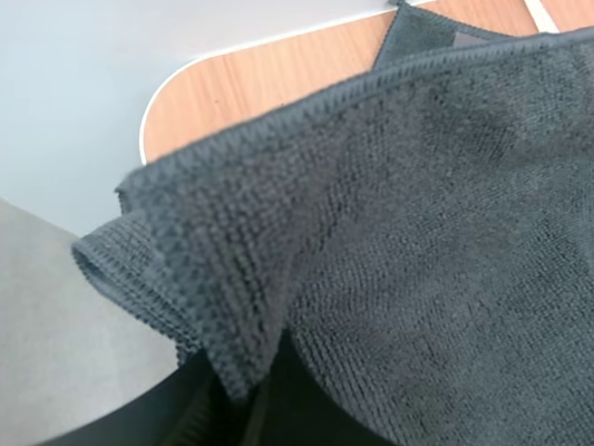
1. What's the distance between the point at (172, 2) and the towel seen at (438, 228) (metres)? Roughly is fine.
My estimate is 0.15 m.
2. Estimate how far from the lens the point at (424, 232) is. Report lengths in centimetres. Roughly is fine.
That's 18 cm.
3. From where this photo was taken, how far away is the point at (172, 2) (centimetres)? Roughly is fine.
That's 19 cm.
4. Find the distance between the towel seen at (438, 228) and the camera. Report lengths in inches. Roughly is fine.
The camera is 7 in from the towel seen at (438, 228).
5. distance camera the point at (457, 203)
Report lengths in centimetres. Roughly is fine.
Around 19 cm.
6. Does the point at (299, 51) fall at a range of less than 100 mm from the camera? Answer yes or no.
no
